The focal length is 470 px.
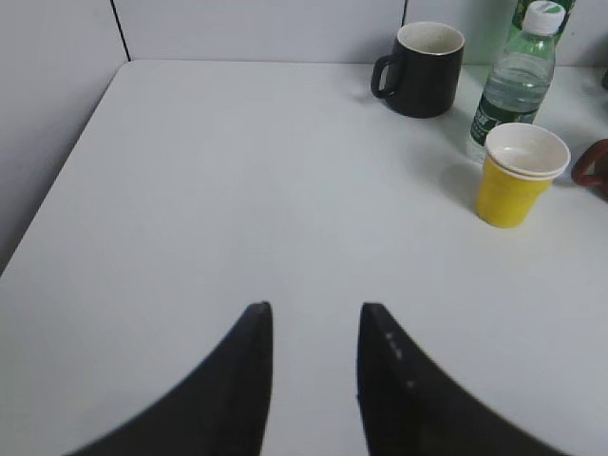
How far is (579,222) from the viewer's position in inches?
18.62

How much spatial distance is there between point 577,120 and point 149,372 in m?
0.569

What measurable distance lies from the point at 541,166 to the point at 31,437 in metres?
0.474

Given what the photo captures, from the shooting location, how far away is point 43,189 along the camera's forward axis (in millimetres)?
560

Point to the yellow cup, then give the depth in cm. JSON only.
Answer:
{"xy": [518, 175], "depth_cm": 41.6}

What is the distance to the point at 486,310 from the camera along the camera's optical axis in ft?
1.311

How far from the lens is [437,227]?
0.465 m

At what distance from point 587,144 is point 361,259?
0.333 m

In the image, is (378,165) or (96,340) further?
(378,165)

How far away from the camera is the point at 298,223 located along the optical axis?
0.466 metres

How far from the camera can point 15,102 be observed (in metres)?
0.501

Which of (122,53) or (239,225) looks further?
(122,53)

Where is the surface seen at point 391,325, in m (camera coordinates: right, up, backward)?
(0.019, -0.025, -0.102)

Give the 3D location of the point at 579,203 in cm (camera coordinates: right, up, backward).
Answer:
(28.6, 0.9, -49.1)

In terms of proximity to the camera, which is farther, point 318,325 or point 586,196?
point 586,196

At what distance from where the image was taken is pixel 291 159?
53.6 centimetres

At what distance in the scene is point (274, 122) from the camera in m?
0.584

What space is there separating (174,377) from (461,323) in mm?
233
